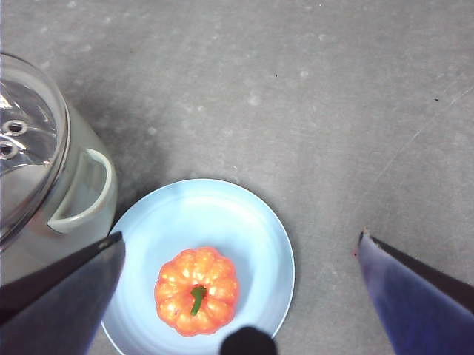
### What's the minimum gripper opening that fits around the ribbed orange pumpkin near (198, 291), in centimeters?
7.5 centimeters.

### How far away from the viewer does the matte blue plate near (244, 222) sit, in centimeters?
38.0 centimeters.

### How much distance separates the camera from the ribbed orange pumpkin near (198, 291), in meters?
0.295 meters.

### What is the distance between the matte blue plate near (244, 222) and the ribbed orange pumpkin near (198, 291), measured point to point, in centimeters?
10.6 centimeters.

